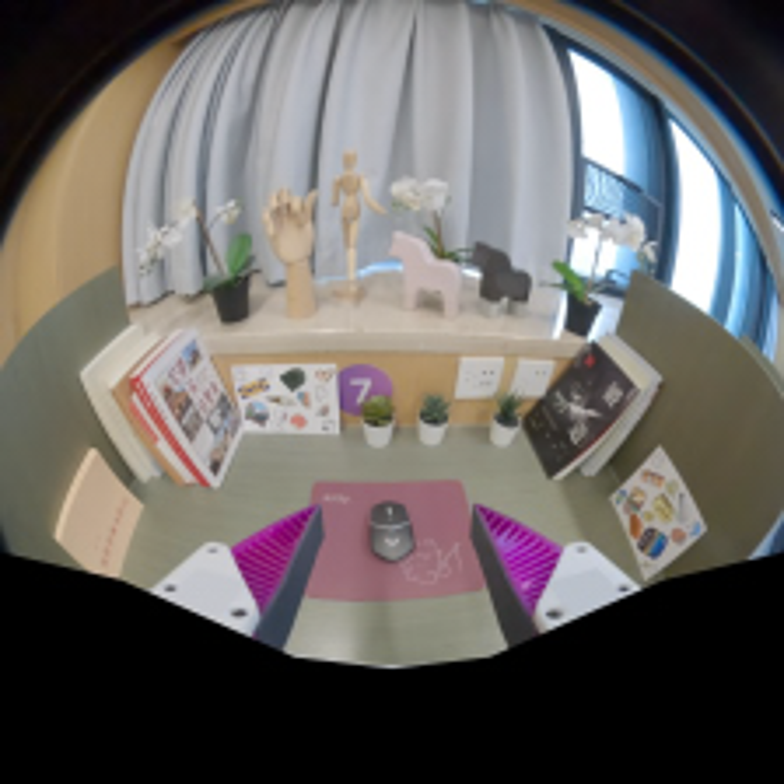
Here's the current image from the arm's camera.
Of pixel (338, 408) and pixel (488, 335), pixel (338, 408) is lower.
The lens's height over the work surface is 17 in.
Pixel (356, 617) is 0 in above the work surface.
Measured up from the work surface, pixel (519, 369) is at 6 in.
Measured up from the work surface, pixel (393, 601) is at 0 in.
